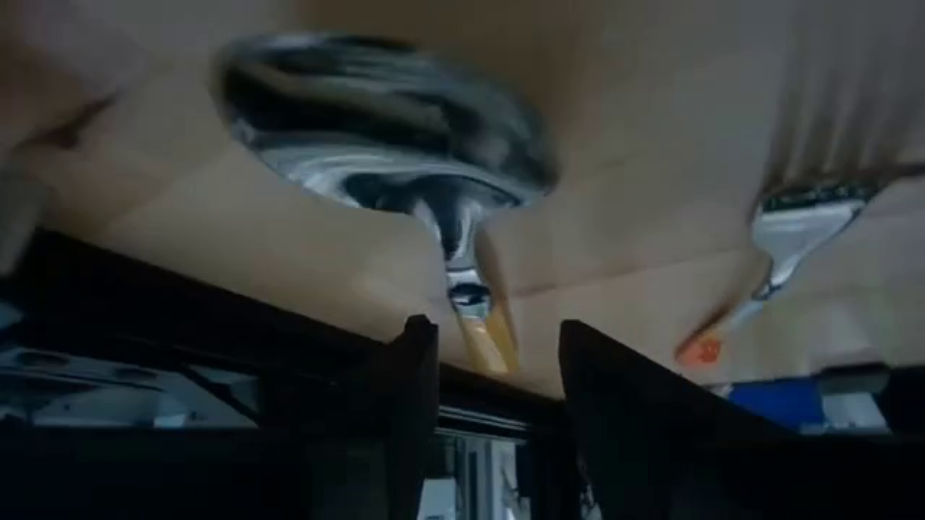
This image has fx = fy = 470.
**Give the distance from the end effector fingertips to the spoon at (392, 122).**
Approximately 6.0 centimetres

